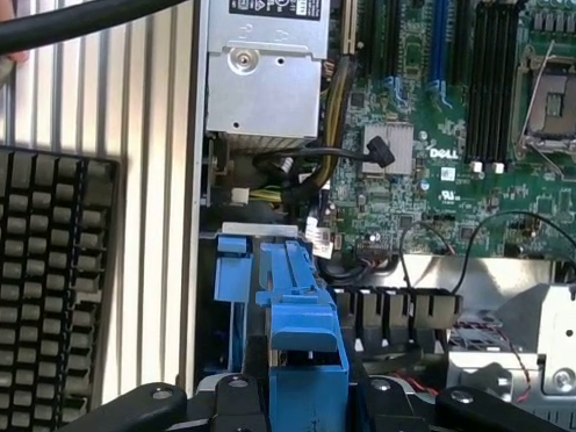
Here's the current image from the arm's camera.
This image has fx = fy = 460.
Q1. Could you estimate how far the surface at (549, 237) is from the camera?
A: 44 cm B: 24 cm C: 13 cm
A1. A: 44 cm

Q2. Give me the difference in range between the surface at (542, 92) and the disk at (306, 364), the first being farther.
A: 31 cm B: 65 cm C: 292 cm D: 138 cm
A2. A: 31 cm

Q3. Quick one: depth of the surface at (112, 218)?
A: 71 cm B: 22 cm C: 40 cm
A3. C: 40 cm

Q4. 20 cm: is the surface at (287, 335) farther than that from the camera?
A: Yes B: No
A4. B: No

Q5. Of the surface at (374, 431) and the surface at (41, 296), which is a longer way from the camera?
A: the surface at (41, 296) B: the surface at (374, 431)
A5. A: the surface at (41, 296)

